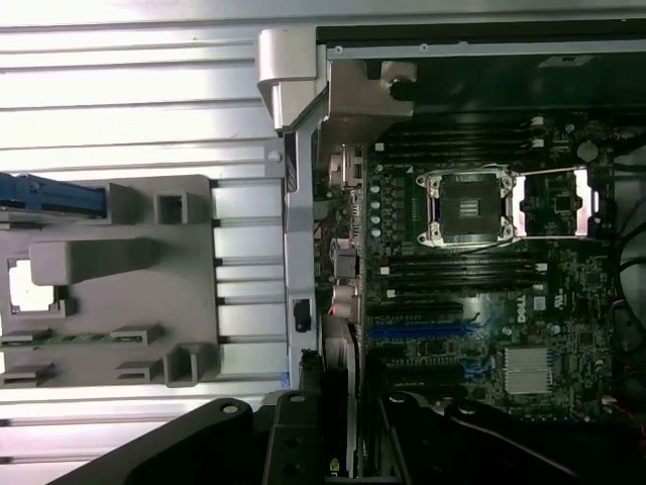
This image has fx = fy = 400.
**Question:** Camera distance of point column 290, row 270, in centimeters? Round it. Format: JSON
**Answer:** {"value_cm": 23}

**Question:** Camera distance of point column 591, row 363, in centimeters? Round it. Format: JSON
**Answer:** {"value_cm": 39}

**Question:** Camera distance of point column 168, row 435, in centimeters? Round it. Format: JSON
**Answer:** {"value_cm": 9}

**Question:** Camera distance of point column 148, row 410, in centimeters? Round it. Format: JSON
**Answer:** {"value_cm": 41}

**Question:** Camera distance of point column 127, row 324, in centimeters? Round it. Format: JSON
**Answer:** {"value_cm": 40}

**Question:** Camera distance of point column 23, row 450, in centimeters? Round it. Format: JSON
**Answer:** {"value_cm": 41}

